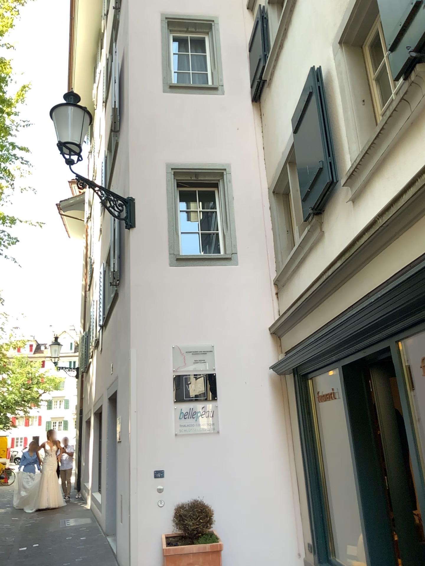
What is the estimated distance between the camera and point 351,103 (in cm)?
369

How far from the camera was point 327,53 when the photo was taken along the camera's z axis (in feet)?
13.2

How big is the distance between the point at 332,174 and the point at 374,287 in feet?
4.04

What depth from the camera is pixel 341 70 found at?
3848 millimetres

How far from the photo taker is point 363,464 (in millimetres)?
3818

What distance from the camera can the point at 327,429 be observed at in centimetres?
459

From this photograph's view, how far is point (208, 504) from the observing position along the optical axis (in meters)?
4.64

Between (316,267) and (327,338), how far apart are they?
89cm

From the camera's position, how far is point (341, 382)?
410 centimetres

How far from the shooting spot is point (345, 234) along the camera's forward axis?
362 cm

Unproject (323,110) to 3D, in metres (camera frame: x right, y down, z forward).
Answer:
(0.94, -1.46, 4.02)

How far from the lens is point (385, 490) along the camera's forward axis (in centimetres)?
376

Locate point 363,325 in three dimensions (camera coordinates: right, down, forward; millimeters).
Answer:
(973, 284, 3068)

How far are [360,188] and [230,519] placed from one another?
338 cm

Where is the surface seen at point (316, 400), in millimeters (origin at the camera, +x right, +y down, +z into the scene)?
(1020, 1176, 4668)
